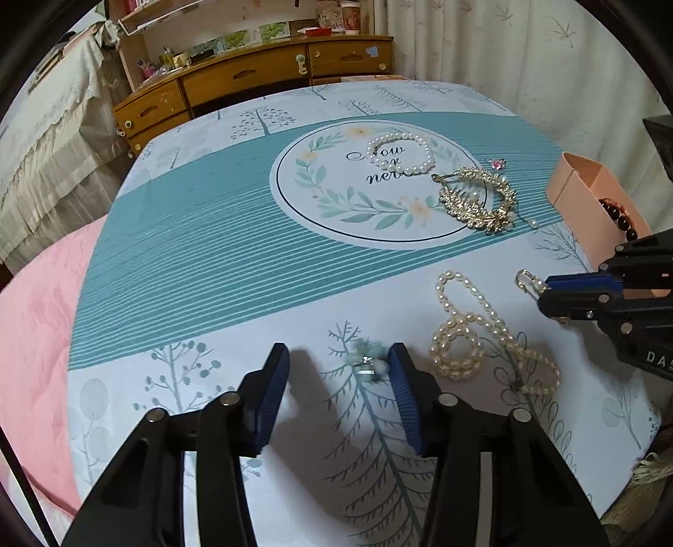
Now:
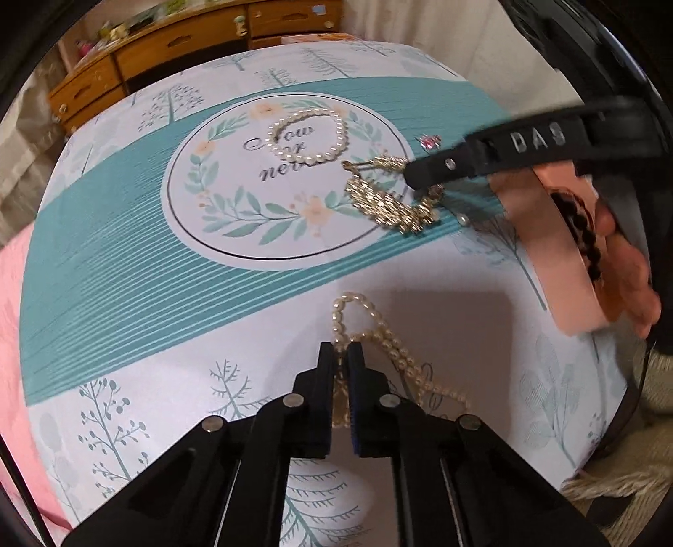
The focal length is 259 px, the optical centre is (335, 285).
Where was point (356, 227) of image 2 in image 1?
[453, 222]
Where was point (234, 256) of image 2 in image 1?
[353, 237]
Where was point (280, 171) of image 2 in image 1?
[383, 178]
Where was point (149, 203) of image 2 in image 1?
[257, 192]
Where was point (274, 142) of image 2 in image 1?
[374, 156]
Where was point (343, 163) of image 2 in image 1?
[433, 176]
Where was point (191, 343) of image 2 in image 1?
[308, 306]
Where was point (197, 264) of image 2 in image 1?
[315, 241]
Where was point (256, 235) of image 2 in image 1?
[371, 222]
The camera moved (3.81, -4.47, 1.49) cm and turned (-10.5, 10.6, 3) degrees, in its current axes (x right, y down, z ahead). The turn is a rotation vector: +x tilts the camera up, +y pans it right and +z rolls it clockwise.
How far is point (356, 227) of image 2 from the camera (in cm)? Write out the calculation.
Match in image 1: (453, 222)
Lens distortion: too large to triangulate
Depth: about 15.7 cm
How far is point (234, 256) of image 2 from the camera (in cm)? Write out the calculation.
Match in image 1: (353, 237)
Lens distortion: small
With the camera's turn undone = (353, 237) rotated by (10.5, -10.6, -3) degrees = (300, 185)
Parallax in y = 185 - 256 = -71 px
Pixels from centre = 185 - 285 = -100 px
Depth = (focal length * move down - pixels from centre * move ahead) / parallax = (259 * (-4.47) - (-100) * 1.49) / (-71) = (-1157.73 - (-149)) / (-71) = -1008.73 / (-71) = 14.2 cm
